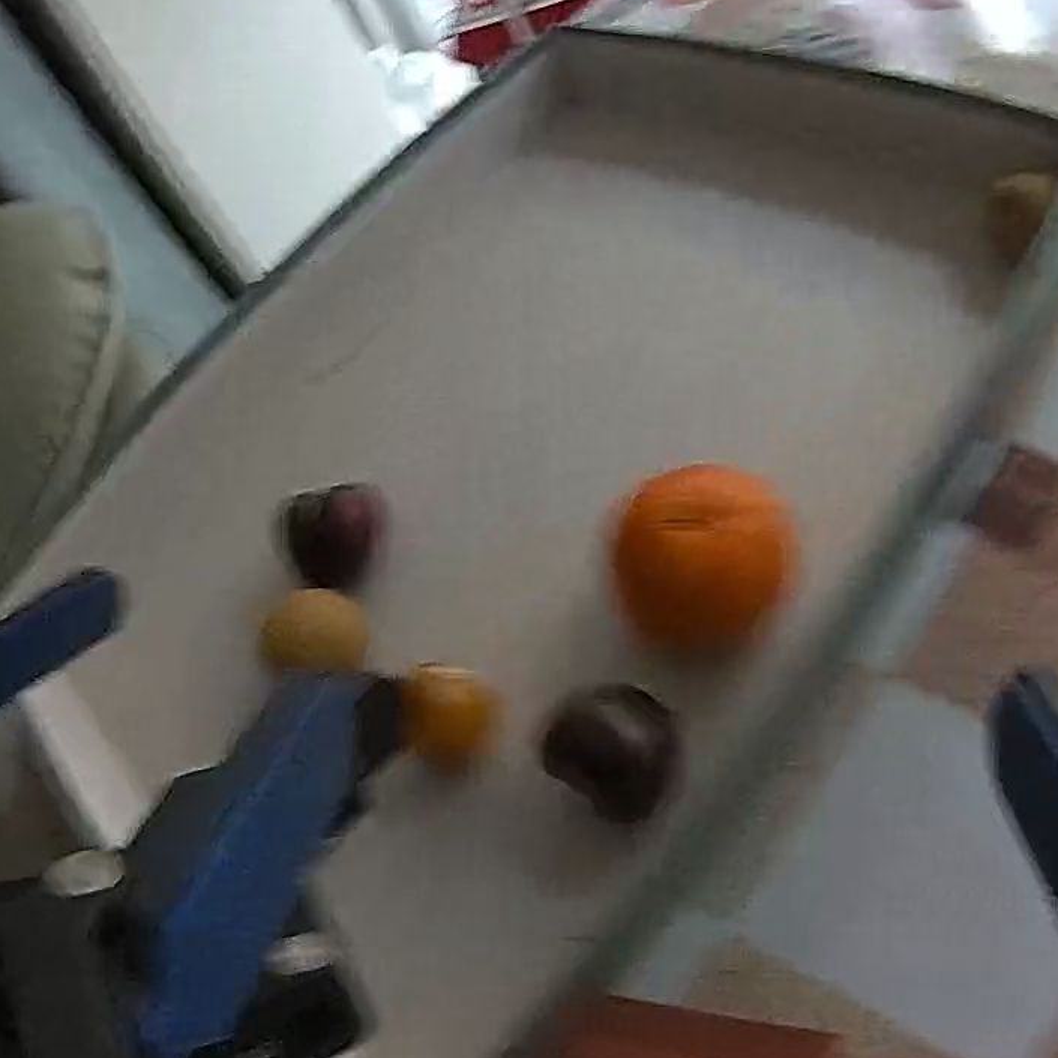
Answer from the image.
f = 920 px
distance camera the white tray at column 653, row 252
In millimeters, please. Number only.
281
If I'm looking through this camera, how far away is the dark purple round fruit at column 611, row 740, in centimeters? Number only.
16.9
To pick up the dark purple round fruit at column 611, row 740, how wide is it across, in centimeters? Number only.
2.7
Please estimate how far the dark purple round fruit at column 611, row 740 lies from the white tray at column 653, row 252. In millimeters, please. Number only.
160
